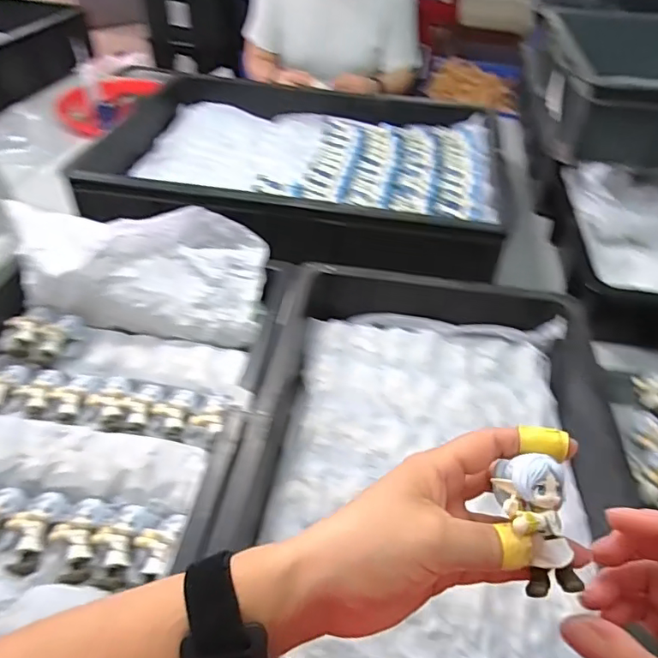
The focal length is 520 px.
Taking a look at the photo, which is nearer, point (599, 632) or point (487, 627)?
point (599, 632)

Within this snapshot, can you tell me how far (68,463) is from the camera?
479 millimetres

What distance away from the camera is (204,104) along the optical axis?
980mm

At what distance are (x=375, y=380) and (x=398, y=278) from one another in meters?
0.141

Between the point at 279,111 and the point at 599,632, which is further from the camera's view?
the point at 279,111

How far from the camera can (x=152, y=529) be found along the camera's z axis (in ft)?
1.436

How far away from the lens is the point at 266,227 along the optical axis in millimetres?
668

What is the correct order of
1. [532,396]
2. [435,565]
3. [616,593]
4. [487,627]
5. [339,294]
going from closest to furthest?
1. [435,565]
2. [616,593]
3. [487,627]
4. [532,396]
5. [339,294]

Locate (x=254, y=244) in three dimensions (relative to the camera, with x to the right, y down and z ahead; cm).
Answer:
(-8.8, -10.1, 62.0)

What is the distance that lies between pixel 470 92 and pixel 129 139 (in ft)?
6.427

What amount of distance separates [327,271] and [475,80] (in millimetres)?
2156

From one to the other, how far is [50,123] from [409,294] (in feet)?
2.829

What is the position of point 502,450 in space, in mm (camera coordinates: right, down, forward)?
(87, 61, 259)

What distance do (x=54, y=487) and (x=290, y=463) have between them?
8.31 inches

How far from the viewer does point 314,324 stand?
1.991ft

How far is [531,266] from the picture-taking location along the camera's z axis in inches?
29.65

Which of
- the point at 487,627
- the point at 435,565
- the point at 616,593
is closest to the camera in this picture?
the point at 435,565

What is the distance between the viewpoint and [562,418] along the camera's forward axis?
530 millimetres

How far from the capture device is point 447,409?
525 millimetres

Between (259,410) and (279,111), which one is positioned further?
(279,111)

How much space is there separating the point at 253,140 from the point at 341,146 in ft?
0.524

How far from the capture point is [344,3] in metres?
1.246

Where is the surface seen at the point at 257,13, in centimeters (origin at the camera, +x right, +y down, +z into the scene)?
(-18.3, -81.1, 133.6)
